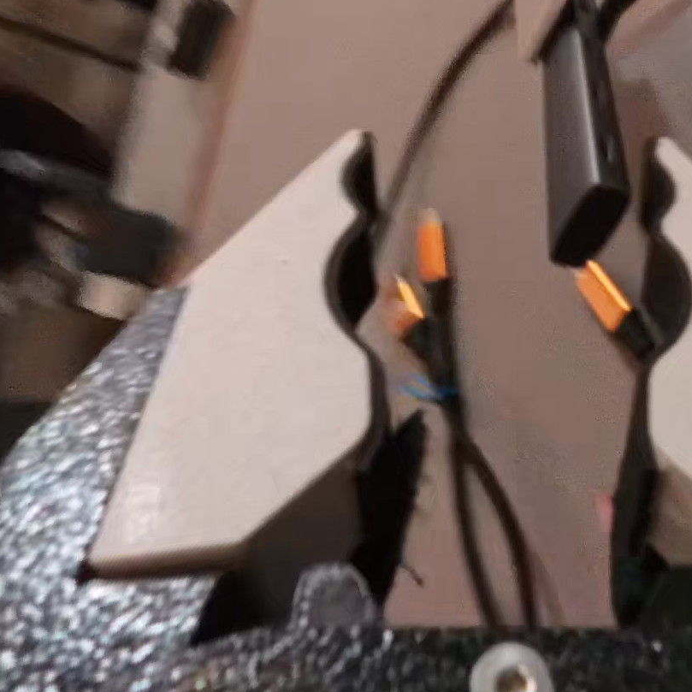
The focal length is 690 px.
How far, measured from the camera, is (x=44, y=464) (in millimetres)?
82

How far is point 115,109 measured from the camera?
3237 millimetres

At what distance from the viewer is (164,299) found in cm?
9.8

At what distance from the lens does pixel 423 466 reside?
26.3 centimetres

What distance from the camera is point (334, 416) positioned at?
80 millimetres

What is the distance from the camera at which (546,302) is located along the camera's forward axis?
0.714 feet

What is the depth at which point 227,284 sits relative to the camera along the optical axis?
0.324 feet

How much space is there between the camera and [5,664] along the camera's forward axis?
6.8 centimetres
